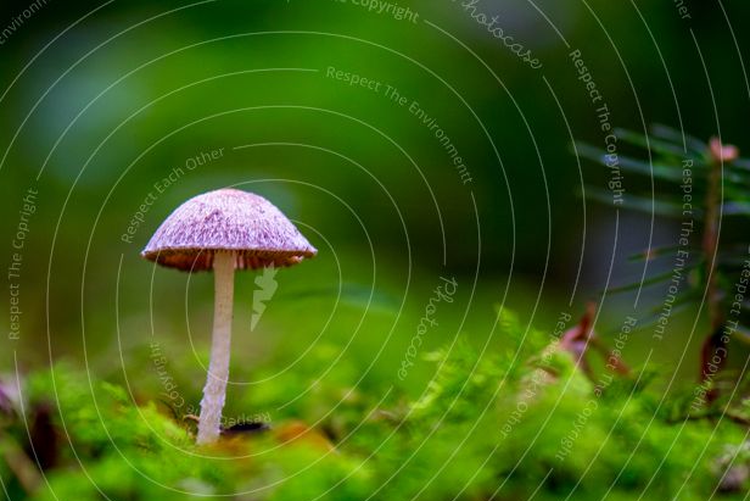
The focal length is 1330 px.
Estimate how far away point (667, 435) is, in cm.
18.2
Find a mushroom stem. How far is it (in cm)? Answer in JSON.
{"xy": [218, 349], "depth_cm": 20.5}
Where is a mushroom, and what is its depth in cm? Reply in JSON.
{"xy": [224, 251], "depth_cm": 20.6}
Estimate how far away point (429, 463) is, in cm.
17.5
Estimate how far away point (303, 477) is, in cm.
17.4
